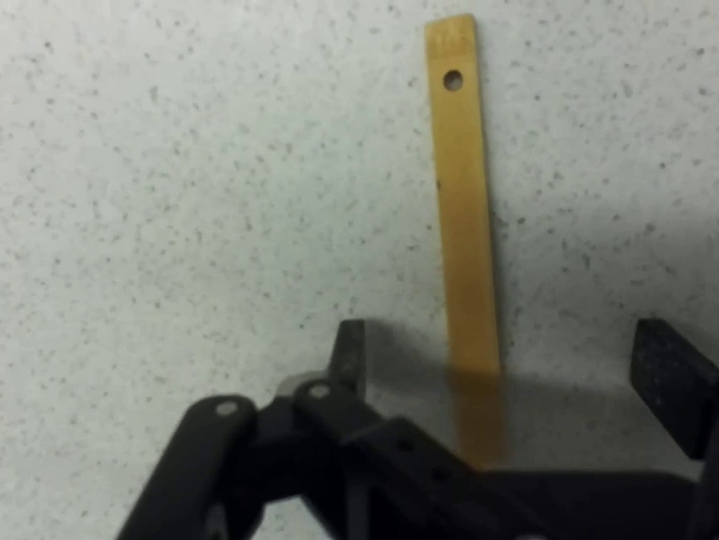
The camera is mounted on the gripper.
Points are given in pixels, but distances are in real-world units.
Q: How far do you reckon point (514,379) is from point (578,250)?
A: Looks like 44 mm.
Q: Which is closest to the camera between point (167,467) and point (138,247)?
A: Closer: point (167,467)
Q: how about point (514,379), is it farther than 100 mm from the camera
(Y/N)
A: Y
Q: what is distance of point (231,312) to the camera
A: Depth: 169 mm.
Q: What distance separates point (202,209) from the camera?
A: Around 161 mm.
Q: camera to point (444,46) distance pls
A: That's 136 mm.
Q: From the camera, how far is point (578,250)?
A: It's about 151 mm away.
